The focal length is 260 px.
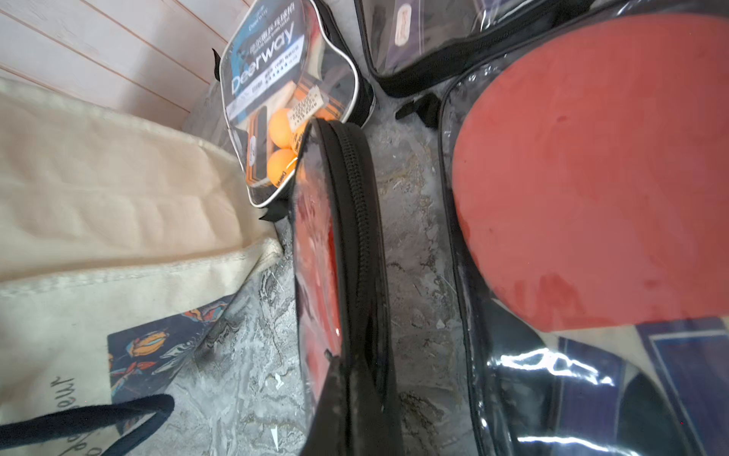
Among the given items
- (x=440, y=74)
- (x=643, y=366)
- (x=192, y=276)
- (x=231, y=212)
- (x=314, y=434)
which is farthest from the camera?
(x=231, y=212)

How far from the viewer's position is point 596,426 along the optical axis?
12.2 centimetres

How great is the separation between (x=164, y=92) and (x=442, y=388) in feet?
1.875

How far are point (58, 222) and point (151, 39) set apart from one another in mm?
337

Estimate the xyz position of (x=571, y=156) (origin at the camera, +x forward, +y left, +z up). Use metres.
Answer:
(0.130, -0.112, 0.033)

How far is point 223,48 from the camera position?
42.6 centimetres

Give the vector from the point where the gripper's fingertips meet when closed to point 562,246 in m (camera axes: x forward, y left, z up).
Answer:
(0.033, -0.105, 0.041)

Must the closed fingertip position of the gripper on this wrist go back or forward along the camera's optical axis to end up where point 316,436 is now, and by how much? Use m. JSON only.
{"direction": "back", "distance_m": 0.036}

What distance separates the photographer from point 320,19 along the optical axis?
0.252 meters

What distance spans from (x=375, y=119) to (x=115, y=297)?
0.254 metres

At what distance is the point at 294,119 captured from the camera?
0.831 feet

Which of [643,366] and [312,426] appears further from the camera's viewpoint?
[643,366]

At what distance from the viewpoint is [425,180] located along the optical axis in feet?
0.692

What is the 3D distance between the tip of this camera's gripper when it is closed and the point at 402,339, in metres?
0.118

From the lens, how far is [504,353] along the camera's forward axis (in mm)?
146

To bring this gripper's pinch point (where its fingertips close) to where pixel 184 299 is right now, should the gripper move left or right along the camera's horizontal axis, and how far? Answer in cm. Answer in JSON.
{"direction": "left", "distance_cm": 15.2}

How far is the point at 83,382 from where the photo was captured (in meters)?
0.195

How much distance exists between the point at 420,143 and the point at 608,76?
0.375 ft

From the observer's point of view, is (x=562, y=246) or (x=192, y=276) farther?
(x=192, y=276)

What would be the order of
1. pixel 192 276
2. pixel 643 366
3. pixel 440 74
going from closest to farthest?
pixel 643 366 < pixel 440 74 < pixel 192 276

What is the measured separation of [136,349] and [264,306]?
113mm

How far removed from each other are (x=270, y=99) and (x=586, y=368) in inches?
12.74

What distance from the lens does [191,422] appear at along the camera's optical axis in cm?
33.7

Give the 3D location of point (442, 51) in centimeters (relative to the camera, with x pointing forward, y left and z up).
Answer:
(18.4, -6.5, 11.8)

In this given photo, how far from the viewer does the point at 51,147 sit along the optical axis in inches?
7.68

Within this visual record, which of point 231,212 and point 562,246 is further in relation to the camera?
point 231,212

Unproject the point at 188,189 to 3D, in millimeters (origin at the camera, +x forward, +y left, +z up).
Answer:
(259, 167, 34)
